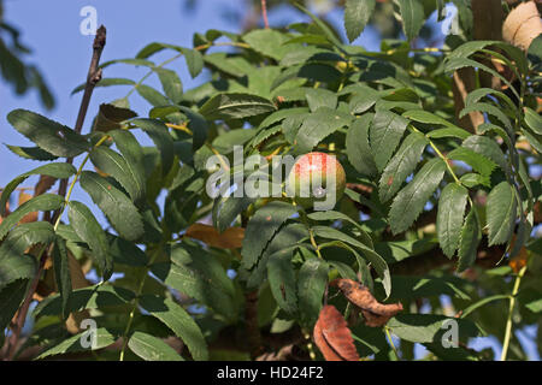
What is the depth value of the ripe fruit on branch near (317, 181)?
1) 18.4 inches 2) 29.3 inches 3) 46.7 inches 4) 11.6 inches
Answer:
1
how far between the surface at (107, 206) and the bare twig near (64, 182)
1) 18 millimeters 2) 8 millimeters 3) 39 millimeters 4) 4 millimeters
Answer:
3
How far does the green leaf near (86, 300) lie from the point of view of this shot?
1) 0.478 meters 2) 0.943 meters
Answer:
1
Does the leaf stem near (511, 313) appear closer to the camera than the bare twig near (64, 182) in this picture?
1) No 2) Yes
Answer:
1
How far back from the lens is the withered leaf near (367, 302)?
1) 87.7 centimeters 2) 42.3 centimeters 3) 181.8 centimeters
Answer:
2
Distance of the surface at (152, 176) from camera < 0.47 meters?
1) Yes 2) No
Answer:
2
